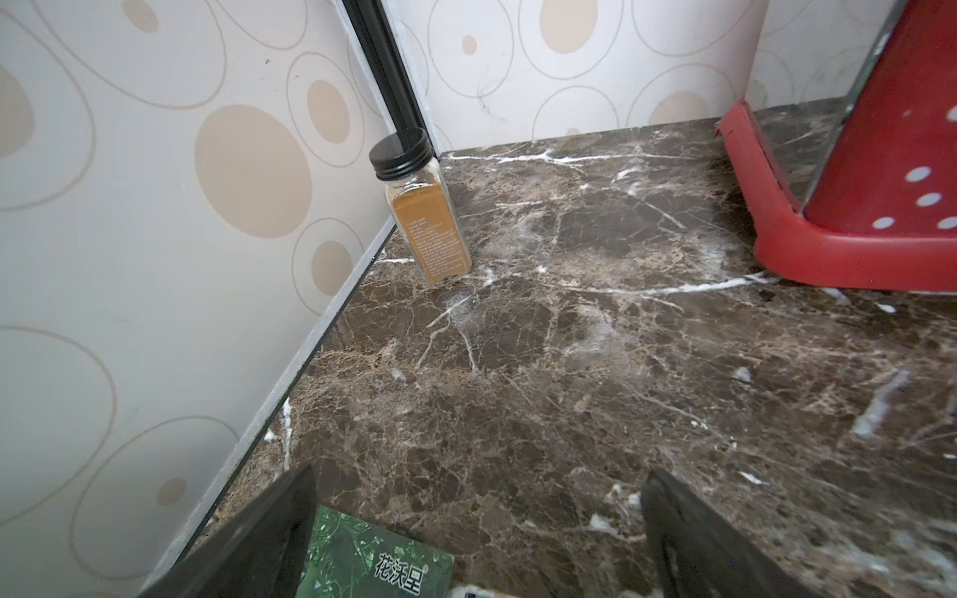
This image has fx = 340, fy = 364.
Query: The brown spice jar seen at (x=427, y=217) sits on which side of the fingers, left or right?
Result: left
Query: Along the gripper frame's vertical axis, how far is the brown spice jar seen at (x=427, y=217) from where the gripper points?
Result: up by 1.1 inches
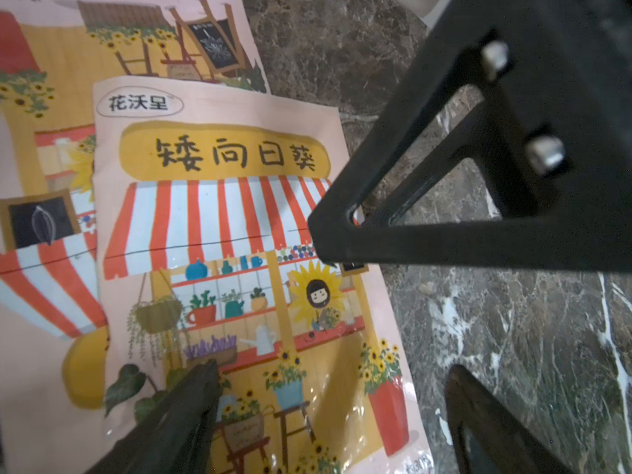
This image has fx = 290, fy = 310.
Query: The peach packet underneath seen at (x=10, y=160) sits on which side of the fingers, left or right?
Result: left
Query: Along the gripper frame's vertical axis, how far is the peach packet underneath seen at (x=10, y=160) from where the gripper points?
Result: up by 2.4 inches
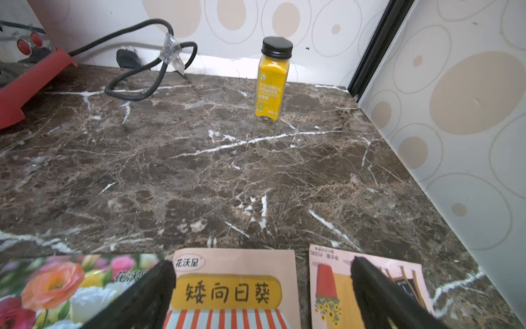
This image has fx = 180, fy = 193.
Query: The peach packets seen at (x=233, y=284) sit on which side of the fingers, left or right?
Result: left
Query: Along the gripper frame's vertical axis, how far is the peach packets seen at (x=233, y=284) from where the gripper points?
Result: down by 2.6 inches
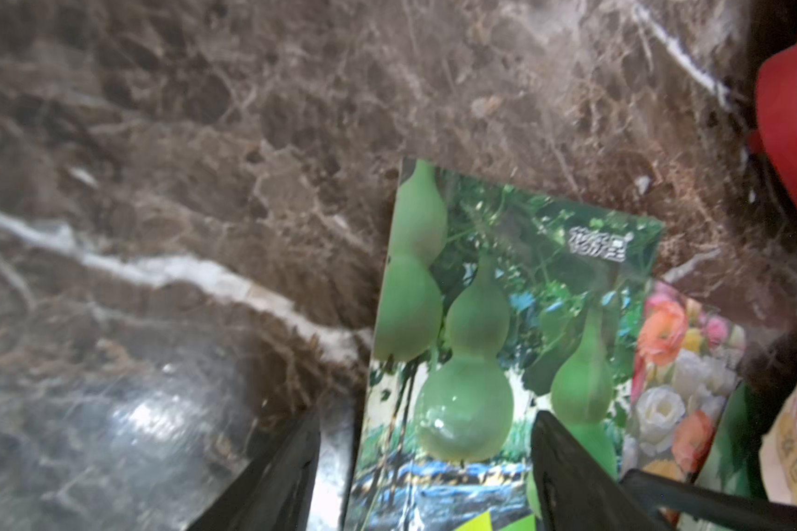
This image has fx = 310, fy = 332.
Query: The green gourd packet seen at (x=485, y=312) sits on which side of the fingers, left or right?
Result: right
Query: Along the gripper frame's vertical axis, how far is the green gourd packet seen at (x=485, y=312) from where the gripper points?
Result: up by 0.7 inches
